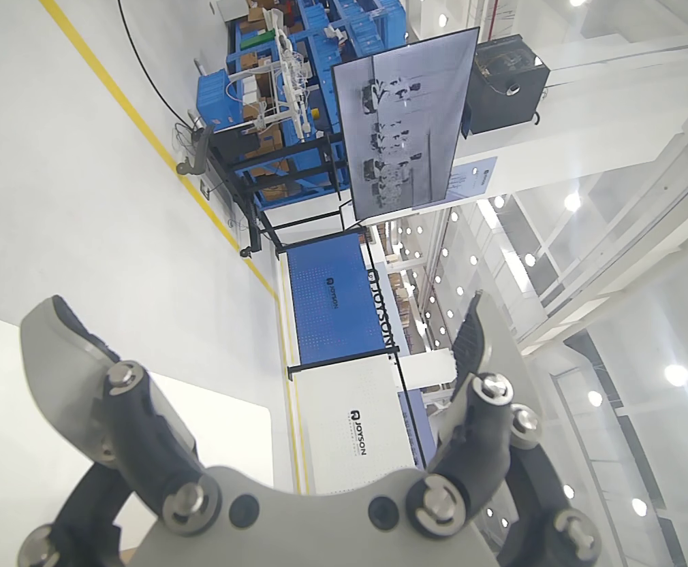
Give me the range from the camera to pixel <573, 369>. It's 501.7 centimetres away.
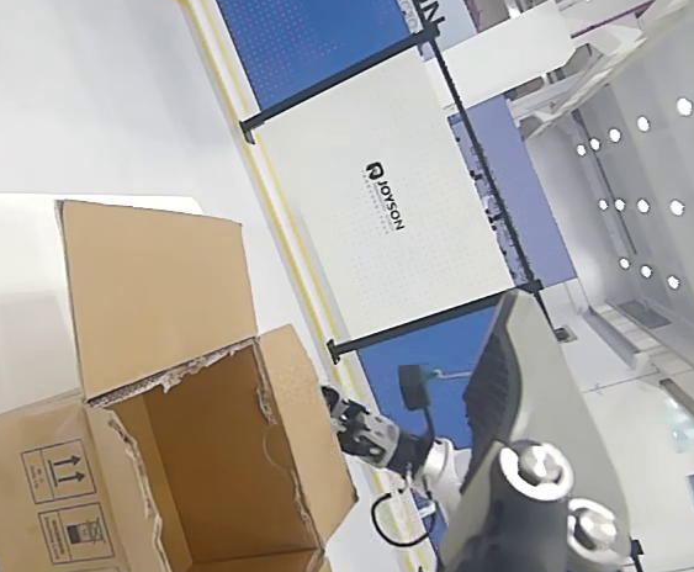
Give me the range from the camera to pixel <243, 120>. It's 335.5 centimetres away.
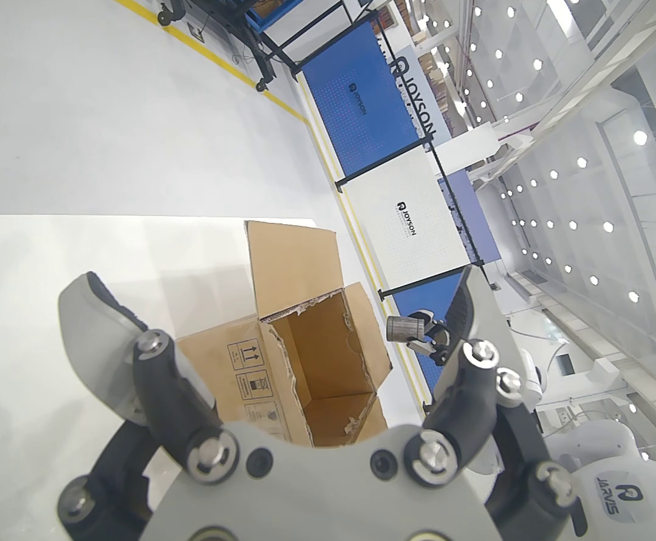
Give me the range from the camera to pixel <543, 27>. It's 366.5 centimetres away.
